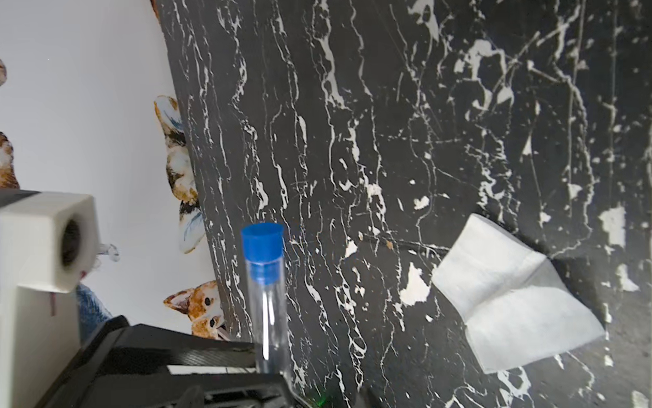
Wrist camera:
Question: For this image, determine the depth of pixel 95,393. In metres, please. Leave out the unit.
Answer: 0.119

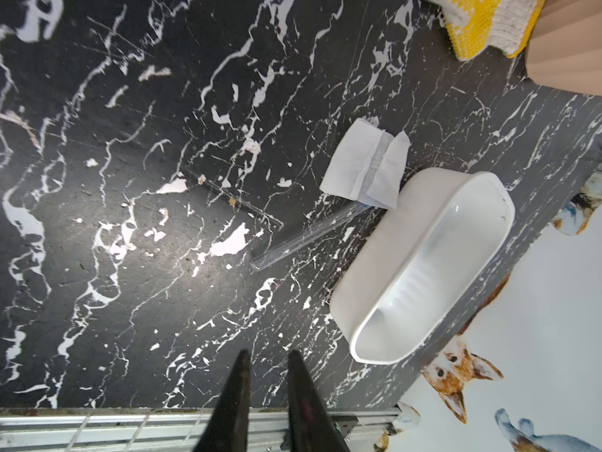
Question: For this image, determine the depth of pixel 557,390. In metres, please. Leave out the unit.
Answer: 0.596

